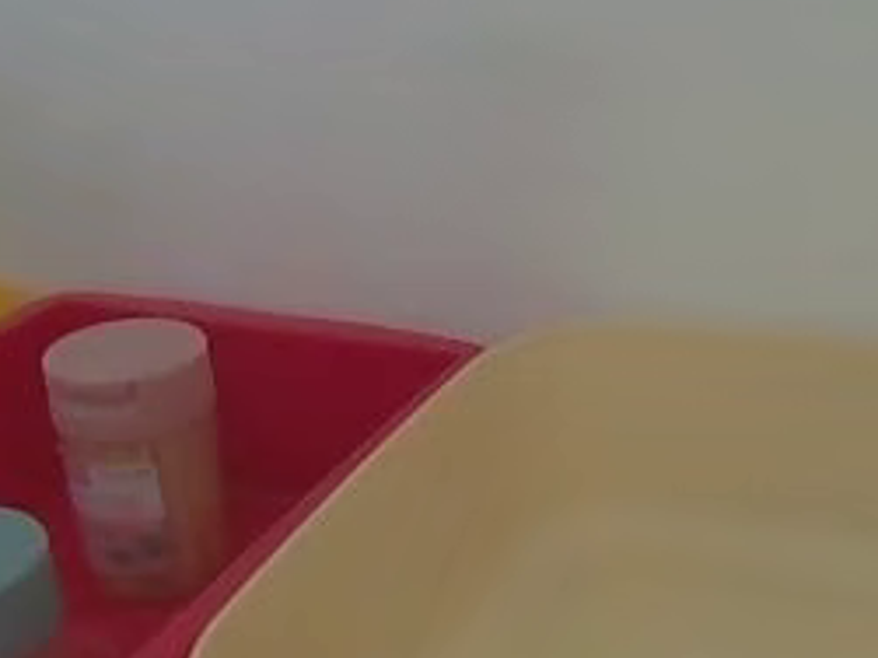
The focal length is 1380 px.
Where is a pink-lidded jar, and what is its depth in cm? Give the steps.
Position in the image: (131, 379)
Opposite edges: (120, 324), (162, 597)
Span in pixels = sqrt((162 - 120)**2 + (597 - 324)**2) = 276 px
Real span ~ 8.9 cm
Depth = focal length * real span / span in pixels = 1380 * 8.9 / 276 = 44.5 cm
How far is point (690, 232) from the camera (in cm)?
46.4
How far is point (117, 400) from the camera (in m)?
0.414
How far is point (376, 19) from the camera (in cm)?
46.1
